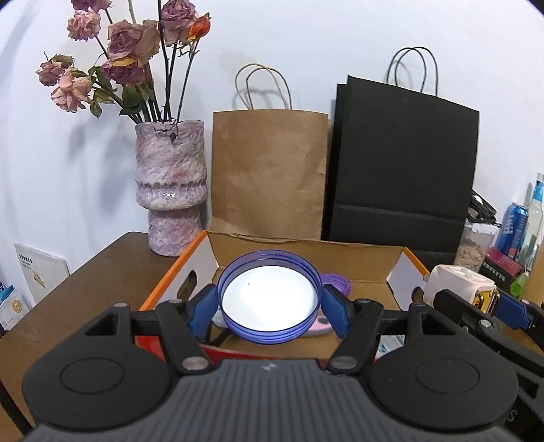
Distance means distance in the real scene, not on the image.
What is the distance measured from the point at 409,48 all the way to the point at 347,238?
0.387 m

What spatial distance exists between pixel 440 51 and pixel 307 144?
15.10 inches

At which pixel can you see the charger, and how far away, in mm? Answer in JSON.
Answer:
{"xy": [459, 280], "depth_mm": 132}

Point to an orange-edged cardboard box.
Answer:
(306, 250)

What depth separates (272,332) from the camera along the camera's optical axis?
0.129 meters

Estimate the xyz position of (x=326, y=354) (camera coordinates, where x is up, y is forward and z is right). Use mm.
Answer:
(-144, 258, 63)

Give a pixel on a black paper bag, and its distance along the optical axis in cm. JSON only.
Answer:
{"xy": [401, 170], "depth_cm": 35.4}

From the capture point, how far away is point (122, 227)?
572 millimetres

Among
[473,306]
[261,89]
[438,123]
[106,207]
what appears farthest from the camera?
[106,207]

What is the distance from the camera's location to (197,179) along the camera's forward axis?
417mm

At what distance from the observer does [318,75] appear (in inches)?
16.17

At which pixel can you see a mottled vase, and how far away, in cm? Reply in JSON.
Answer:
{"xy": [170, 185], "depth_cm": 38.6}

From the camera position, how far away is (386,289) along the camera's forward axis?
0.385 metres

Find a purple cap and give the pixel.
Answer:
(335, 282)

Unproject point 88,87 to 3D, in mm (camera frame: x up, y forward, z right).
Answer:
(219, 273, -286)

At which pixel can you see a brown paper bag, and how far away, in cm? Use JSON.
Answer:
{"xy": [269, 173], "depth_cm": 42.0}

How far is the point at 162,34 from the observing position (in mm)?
247

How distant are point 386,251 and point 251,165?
0.876ft

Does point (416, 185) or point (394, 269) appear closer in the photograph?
point (416, 185)

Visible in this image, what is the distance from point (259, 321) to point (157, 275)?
0.309 m

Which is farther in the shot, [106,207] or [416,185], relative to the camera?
[106,207]

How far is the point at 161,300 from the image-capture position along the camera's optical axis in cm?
23.7

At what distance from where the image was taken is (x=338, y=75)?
1.330 feet
